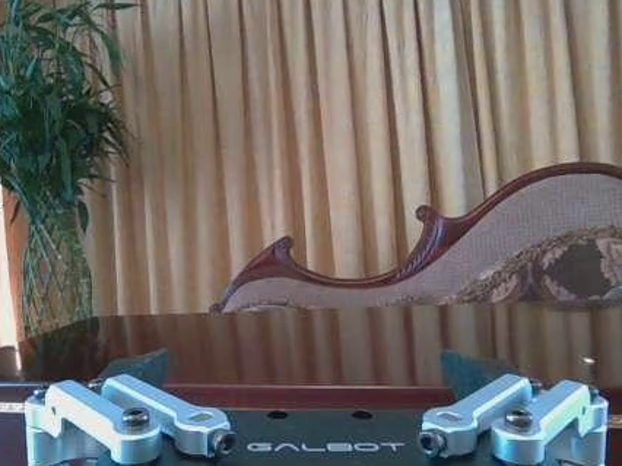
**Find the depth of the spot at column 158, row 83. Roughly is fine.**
Looks like 3.01 metres.

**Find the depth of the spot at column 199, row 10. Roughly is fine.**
Looks like 2.93 metres.

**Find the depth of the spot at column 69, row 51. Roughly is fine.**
Looks like 2.47 metres.

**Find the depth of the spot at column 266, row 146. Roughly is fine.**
Looks like 2.88 metres.

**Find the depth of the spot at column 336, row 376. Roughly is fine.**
Looks like 0.66 metres.

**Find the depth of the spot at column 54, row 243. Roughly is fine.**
Looks like 2.41 metres.

